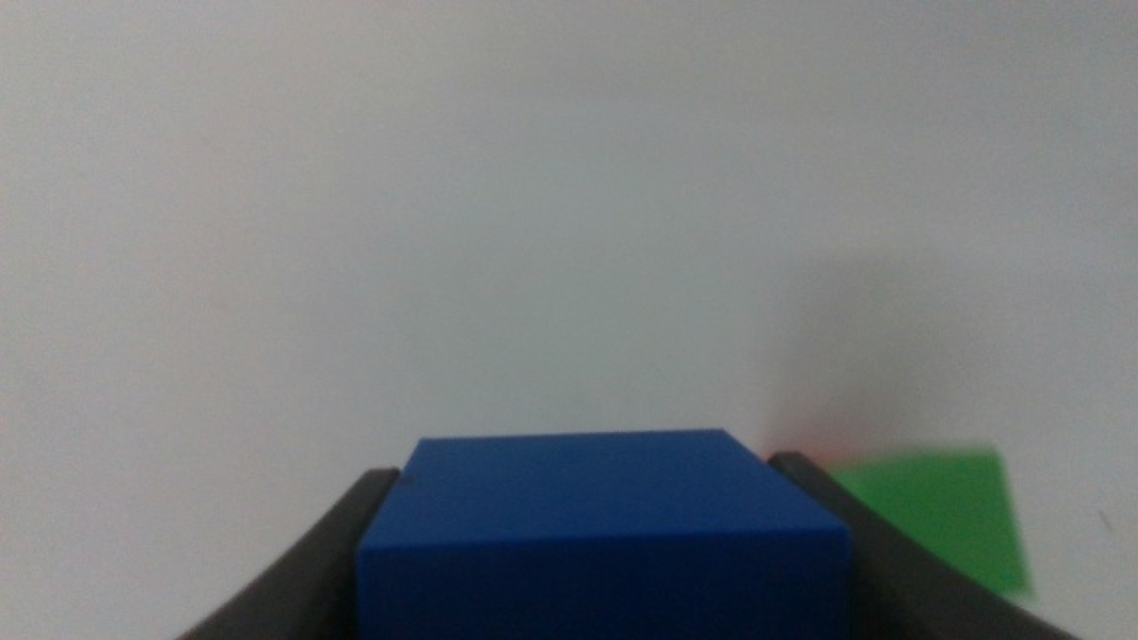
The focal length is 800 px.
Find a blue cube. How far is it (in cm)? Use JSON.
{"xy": [582, 536], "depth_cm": 9.5}
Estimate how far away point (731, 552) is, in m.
0.099
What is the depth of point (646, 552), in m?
0.097
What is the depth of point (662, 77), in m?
0.372
